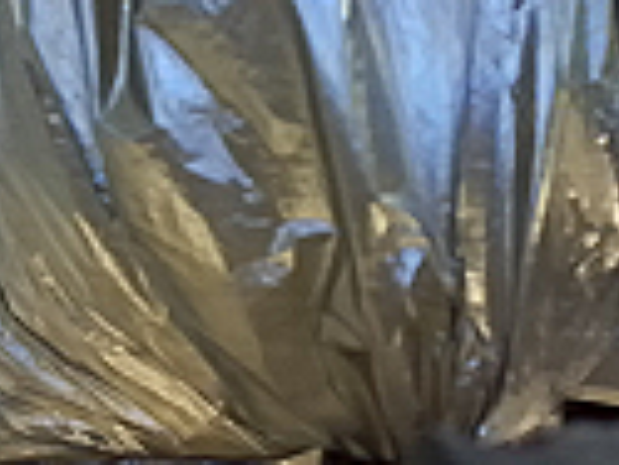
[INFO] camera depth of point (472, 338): 13.0 centimeters.
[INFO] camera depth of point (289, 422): 14.0 centimeters.
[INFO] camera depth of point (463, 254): 12.6 centimeters.
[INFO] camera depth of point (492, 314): 13.0 centimeters.
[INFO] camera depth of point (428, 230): 12.3 centimeters.
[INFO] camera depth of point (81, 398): 14.9 centimeters.
